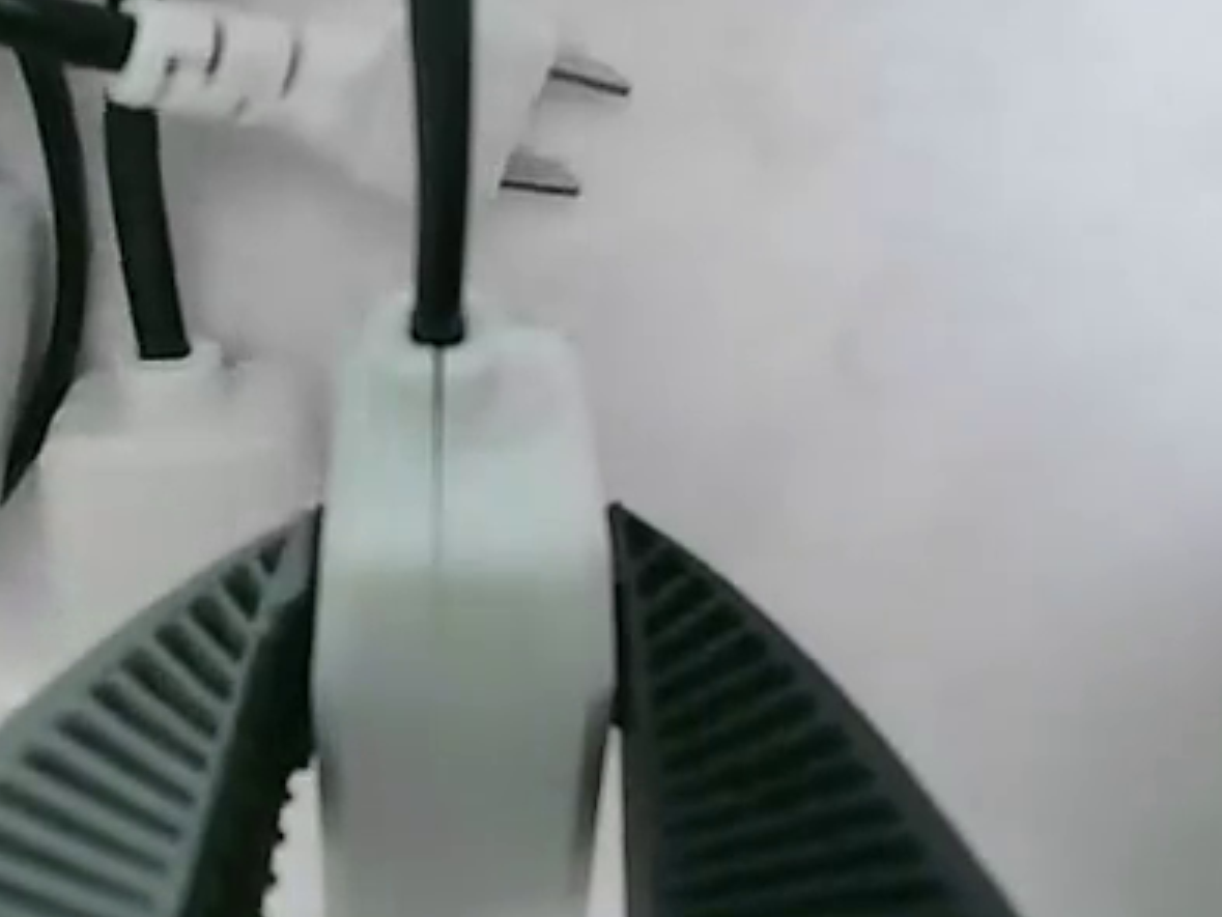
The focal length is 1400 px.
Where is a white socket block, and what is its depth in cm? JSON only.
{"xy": [467, 576], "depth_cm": 10.8}
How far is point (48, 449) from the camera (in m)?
0.149
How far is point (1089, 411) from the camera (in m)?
0.173
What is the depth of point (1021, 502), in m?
0.180
